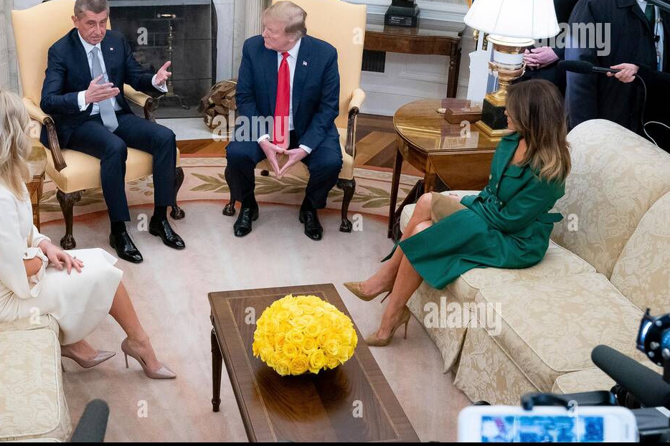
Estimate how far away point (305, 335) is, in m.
2.934
